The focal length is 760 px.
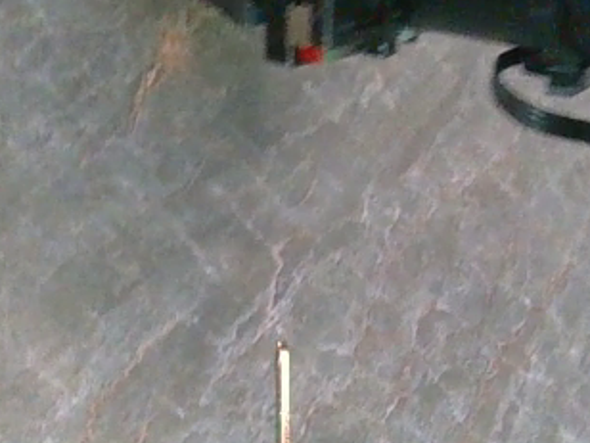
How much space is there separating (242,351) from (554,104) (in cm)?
20.8

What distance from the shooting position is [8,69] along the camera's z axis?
207 mm

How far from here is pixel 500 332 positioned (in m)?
0.289

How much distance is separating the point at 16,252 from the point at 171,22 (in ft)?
0.304

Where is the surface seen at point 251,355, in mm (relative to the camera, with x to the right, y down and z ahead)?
(-13, 40, 224)

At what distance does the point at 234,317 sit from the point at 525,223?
0.487ft

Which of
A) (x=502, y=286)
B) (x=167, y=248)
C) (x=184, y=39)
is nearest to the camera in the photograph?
(x=167, y=248)

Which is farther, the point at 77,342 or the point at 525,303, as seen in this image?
the point at 525,303

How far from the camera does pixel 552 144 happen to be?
1.125 feet

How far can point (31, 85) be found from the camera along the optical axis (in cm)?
21.0

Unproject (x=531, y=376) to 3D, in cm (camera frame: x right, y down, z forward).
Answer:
(9.2, 6.1, 29.2)

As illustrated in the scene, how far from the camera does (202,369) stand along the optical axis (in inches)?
8.42

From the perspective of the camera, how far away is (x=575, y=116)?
0.360 metres

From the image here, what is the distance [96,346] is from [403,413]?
4.25 inches

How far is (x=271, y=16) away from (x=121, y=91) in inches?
2.51

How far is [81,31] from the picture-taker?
223 millimetres

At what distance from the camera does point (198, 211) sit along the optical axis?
8.98 inches

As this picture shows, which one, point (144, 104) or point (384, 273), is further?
point (384, 273)

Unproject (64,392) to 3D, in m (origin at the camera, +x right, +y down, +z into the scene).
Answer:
(-0.059, 0.044, 0.190)

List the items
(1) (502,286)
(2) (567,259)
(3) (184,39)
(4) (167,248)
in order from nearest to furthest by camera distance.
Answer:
(4) (167,248) < (3) (184,39) < (1) (502,286) < (2) (567,259)

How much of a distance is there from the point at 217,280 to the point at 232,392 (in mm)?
33

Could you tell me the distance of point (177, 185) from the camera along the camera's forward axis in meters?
0.227
